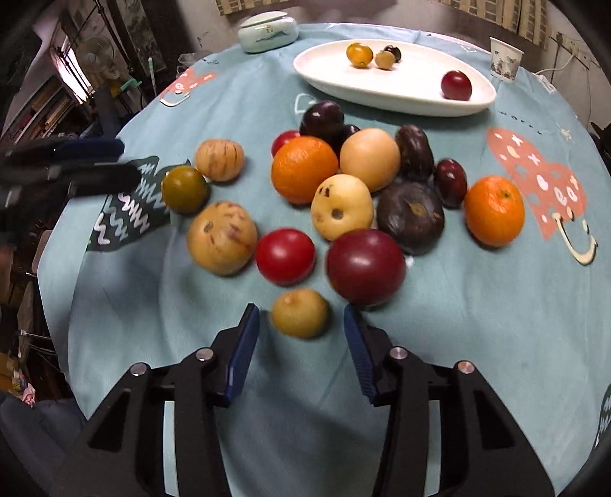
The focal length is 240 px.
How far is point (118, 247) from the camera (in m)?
0.179
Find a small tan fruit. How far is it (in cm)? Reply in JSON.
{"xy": [301, 312], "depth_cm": 10.7}
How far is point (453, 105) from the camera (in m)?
0.140
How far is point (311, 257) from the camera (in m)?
0.125
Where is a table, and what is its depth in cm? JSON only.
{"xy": [477, 325], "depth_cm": 10.4}
